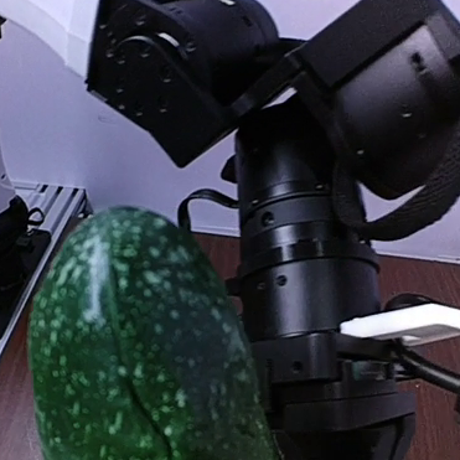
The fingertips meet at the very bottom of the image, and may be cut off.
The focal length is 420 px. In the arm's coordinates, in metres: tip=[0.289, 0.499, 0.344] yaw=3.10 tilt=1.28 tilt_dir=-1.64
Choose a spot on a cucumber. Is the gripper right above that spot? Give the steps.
Cucumber: at (149, 394)
Going straight down, the gripper lands at: (185, 454)
Error right in the image ≈ -0.009 m
Error up in the image ≈ -0.006 m (measured parallel to the ground, though from here the point appears above the landing spot)
Image right, in the arm's axes = (cos(yaw), sin(yaw)) = (cos(3.10), sin(3.10)) = (-0.999, 0.042)
Image up, in the arm's axes = (-sin(yaw), cos(yaw)) = (-0.042, -0.999)
Move = error right × image right + error up × image up = -0.009 × (-0.999, 0.042) + (-0.006) × (-0.042, -0.999) = (0.009, 0.006) m
Goal = tip + move = (0.289, 0.499) + (0.009, 0.006) = (0.298, 0.505) m
Distance to move = √(0.009² + 0.006²) = 0.011 m
Lined up (within 0.02 m)? 0.011 < 0.02, so yes
